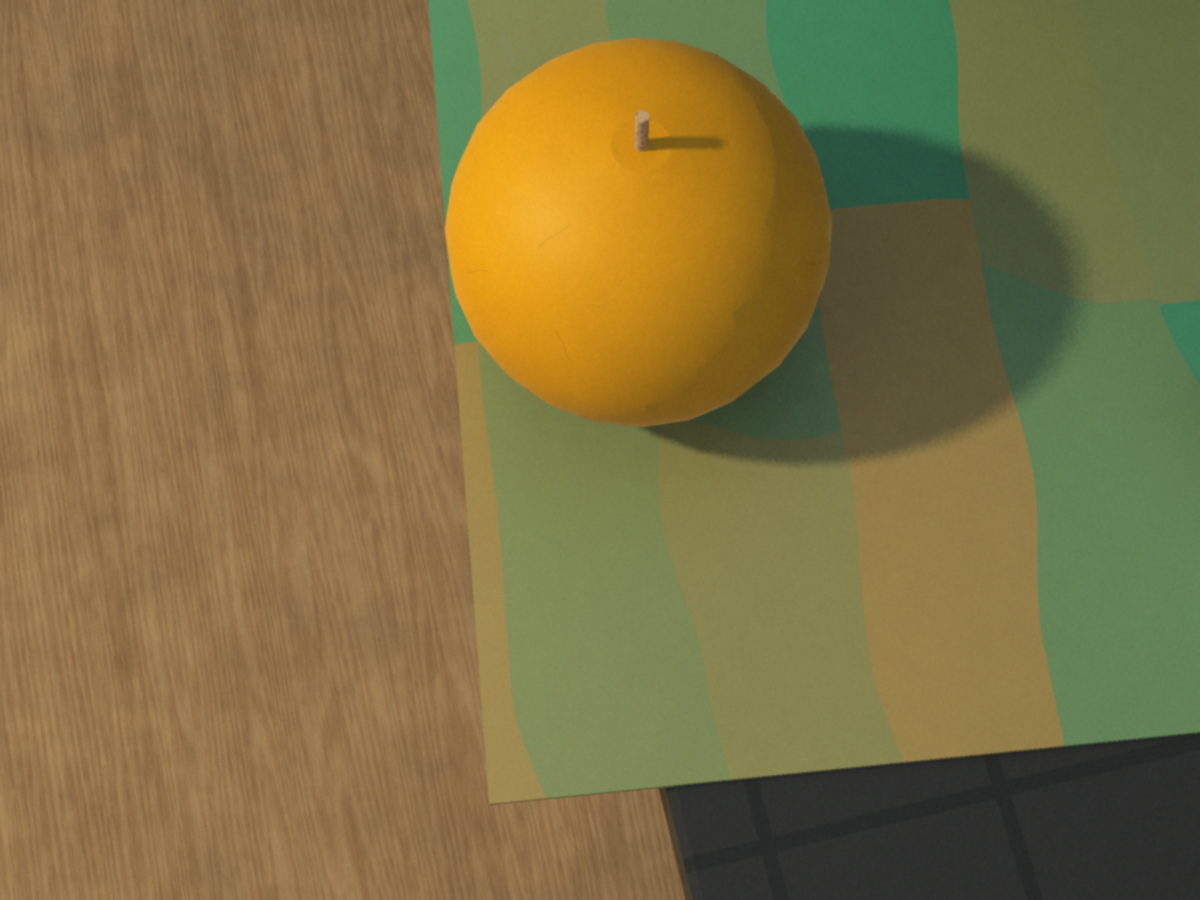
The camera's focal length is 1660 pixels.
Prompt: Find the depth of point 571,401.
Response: 32.2 centimeters

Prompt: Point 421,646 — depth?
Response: 126.0 centimeters

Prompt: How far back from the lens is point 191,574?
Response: 128.0 centimeters

